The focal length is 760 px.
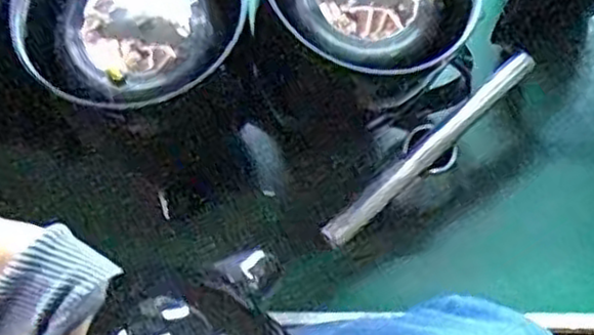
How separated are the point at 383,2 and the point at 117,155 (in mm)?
233

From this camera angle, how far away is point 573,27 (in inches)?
21.92

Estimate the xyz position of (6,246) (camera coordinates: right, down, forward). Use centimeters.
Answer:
(-13.2, 3.6, 35.3)

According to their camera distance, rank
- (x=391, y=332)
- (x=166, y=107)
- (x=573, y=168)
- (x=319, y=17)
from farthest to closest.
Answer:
(x=573, y=168)
(x=166, y=107)
(x=391, y=332)
(x=319, y=17)

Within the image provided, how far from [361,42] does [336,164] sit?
16.2 centimetres

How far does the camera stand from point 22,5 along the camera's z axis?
1.443 ft

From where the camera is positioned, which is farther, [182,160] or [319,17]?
[182,160]

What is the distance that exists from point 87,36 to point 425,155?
239 millimetres

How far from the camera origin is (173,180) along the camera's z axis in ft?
1.951

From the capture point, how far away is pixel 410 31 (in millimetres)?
464

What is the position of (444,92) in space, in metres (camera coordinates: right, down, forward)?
(0.113, -0.057, 0.577)

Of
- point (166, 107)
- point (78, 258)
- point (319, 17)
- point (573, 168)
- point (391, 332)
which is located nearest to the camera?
point (78, 258)

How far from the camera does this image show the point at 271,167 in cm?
59.9

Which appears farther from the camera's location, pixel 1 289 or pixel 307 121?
pixel 307 121

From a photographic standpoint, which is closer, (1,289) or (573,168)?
(1,289)

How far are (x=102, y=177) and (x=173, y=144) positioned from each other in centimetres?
5.9

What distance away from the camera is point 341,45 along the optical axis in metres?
0.460

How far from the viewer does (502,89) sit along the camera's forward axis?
1.782 ft

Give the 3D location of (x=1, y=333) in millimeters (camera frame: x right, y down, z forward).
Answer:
(-136, 76, 358)

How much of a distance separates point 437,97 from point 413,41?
4.72 inches

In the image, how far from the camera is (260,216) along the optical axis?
61.3 cm

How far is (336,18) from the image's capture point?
0.468 metres

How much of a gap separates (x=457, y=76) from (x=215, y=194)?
0.682 feet
